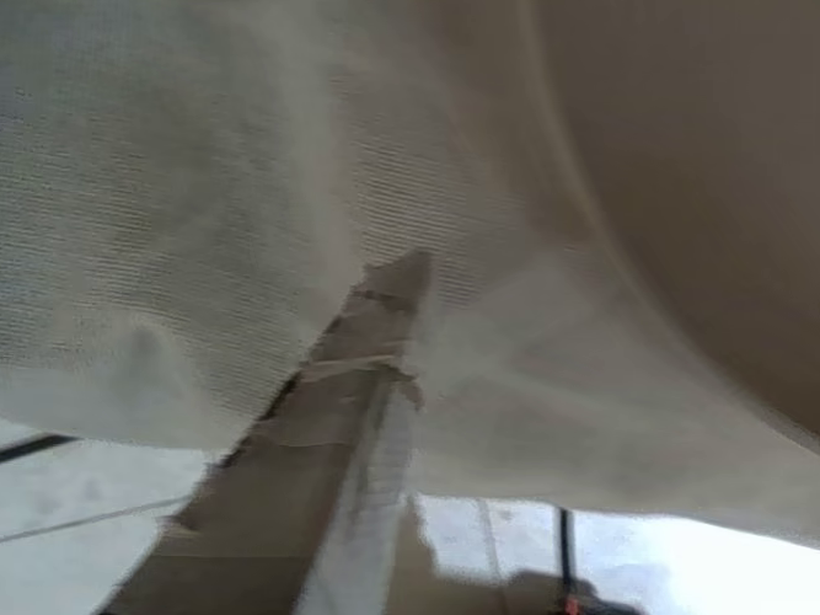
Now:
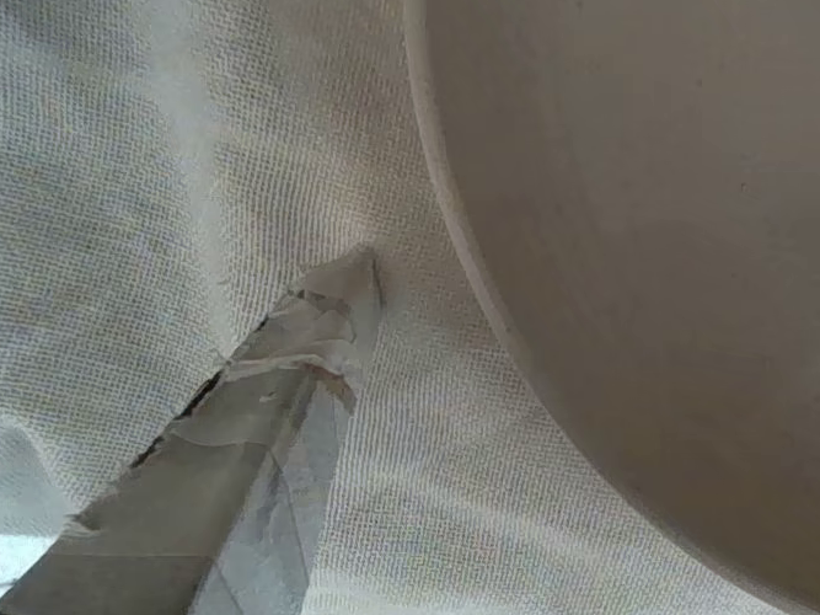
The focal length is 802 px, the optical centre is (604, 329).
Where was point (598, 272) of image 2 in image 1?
[658, 184]
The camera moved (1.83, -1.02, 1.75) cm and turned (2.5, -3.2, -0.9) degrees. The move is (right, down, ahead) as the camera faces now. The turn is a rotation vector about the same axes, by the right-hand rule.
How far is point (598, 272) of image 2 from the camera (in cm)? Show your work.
Match in image 1: (658, 184)
Lens distortion: small
Without the rotation = (658, 184) rotated by (-2.5, 3.2, 0.9) degrees = (705, 220)
Shift in x = 705 - 598 = 107 px
Pixels from centre = 705 - 604 = 101 px
Depth = (focal length · move right - pixels from centre · move ahead) / shift = (802 · 1.83 - 101 · 1.75) / 107 = (1467.66 - 176.75) / 107 = 1290.91 / 107 = 12.1 cm
